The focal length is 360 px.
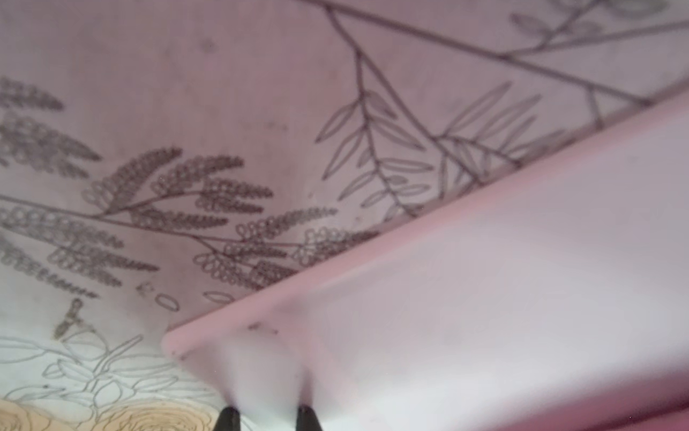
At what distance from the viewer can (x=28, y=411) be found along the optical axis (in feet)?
0.248

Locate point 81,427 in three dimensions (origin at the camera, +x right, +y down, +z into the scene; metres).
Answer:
(-0.069, 0.052, 0.084)

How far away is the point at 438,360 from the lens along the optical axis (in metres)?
0.092

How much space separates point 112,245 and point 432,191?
5.5cm

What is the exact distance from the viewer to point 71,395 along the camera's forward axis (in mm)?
75

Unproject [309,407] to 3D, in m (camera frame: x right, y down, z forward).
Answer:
(-0.010, 0.047, 0.094)

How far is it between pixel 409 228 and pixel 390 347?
0.032 metres

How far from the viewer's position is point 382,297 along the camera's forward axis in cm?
7.5

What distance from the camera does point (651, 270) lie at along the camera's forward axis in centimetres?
8.1

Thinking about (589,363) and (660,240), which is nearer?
(660,240)

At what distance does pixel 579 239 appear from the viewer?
0.074 metres

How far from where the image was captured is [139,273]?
0.060 metres

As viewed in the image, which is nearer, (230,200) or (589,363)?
(230,200)

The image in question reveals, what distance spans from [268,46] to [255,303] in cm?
4.6

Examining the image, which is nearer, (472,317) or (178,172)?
(178,172)

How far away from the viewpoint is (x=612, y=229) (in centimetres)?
7.4

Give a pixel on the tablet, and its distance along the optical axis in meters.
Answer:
(554, 244), 0.073 meters

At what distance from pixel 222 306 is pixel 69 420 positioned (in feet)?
0.185
